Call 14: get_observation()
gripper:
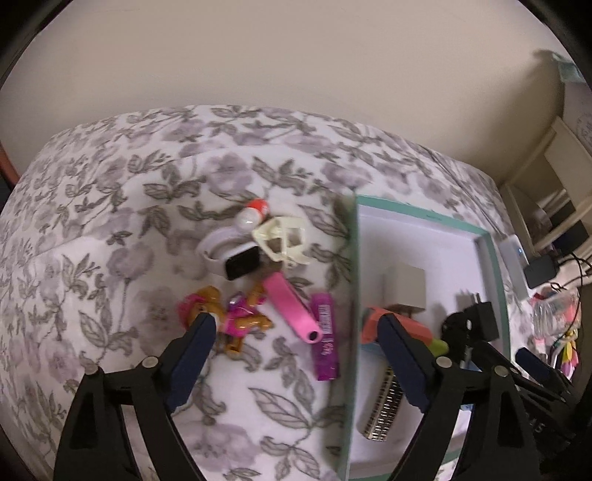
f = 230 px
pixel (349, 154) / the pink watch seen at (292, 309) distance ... 253 millimetres
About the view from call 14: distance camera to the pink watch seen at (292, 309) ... 159 millimetres
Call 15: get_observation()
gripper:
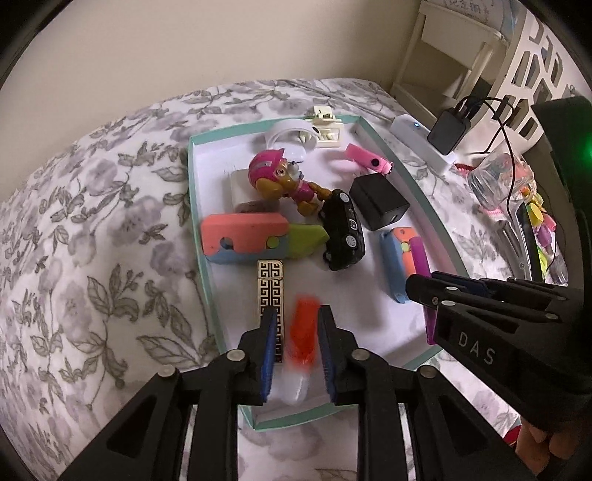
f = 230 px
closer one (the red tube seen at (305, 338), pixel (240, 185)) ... the red tube seen at (305, 338)
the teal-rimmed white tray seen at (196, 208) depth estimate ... 185 millimetres
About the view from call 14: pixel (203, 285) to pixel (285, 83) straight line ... 355 millimetres
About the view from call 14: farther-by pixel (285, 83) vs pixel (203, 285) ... 112 millimetres
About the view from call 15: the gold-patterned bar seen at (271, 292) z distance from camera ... 169 millimetres
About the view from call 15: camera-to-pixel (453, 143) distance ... 235 millimetres
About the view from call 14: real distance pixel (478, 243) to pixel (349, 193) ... 225 millimetres
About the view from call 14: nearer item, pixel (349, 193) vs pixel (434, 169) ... pixel (349, 193)
